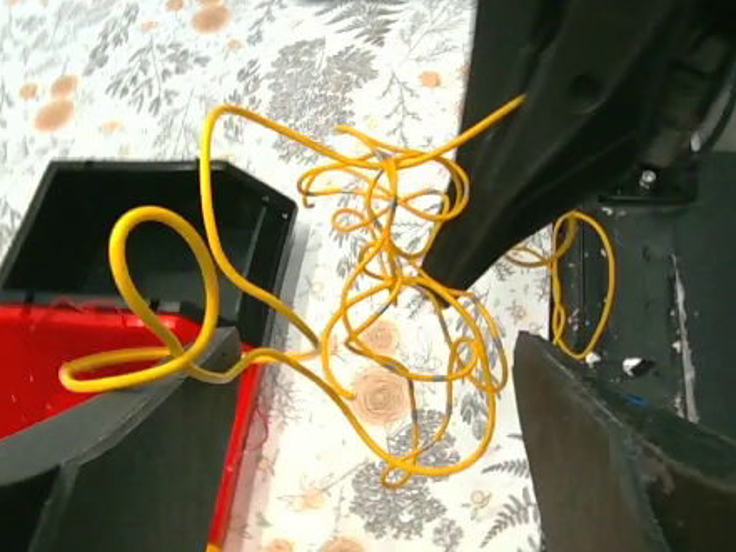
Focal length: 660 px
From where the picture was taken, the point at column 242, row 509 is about 418 mm away.
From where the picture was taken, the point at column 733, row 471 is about 71 mm away.
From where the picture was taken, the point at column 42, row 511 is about 64 mm away.
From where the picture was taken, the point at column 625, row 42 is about 143 mm away.
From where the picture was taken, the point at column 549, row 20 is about 157 mm away.
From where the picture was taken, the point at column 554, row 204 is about 202 mm away.
